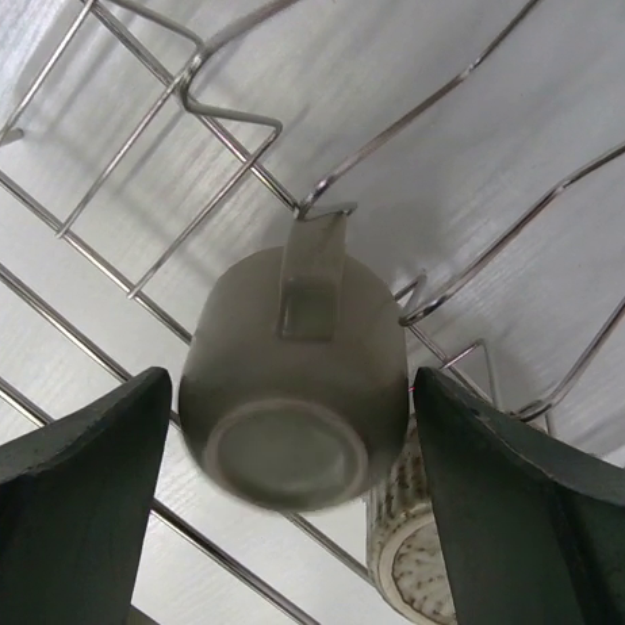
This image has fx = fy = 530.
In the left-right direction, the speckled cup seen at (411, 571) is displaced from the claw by four centimetres right.
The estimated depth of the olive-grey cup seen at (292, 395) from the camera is thirteen centimetres.
